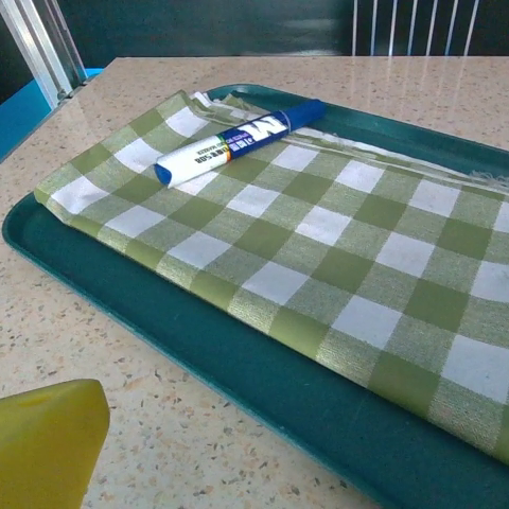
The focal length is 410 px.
1. How far past the fingertips, in the pointing direction, is the teal tray @ (x=283, y=398)?
5.2 cm.
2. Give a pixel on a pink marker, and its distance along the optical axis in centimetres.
Not found.
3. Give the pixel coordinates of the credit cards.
Credit cards not visible.
4. Does this frame include the blue-and-white marker?
Yes.
5. Find a folded green-and-white checked cloth and give the pixel.
(x=367, y=244)
